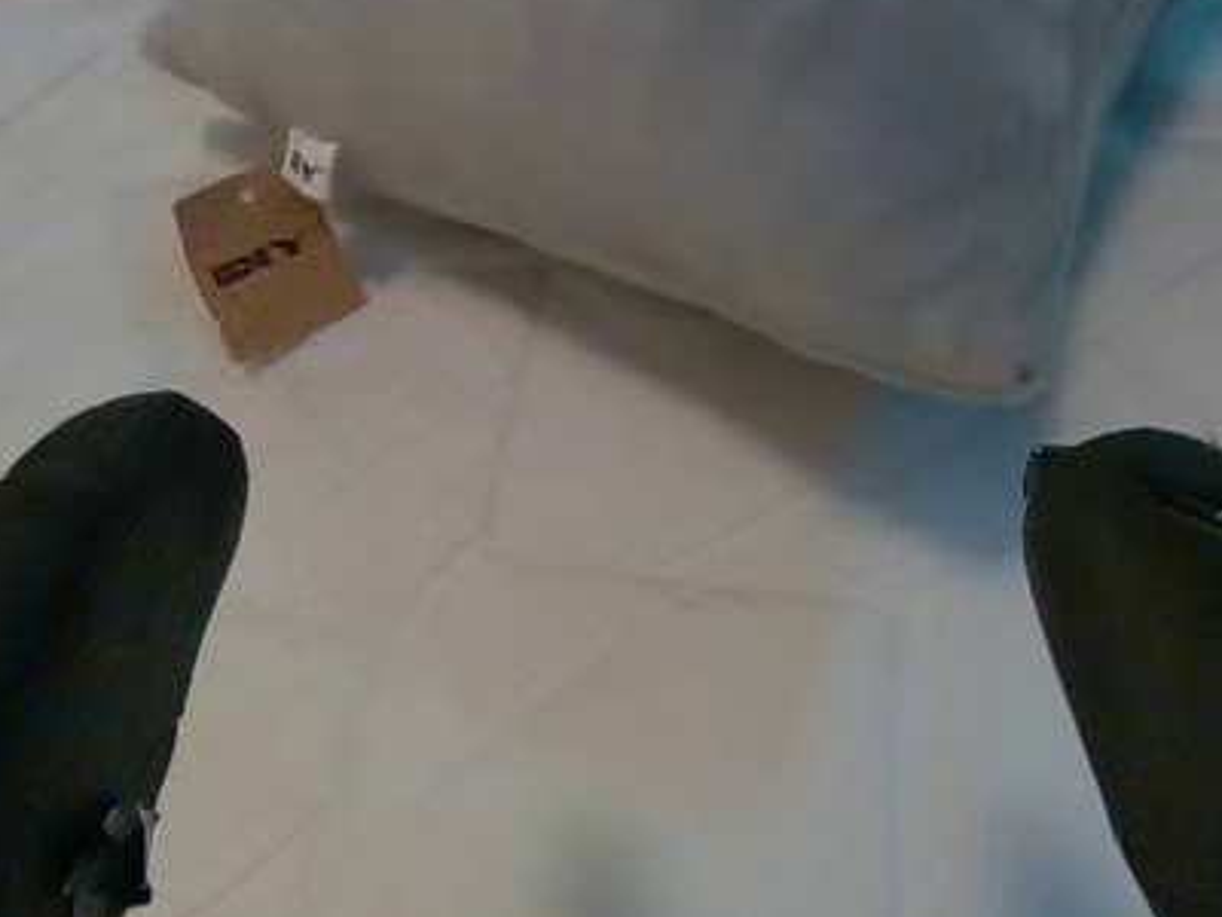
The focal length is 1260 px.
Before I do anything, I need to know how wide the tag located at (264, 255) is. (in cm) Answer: Maybe 3.8 cm.
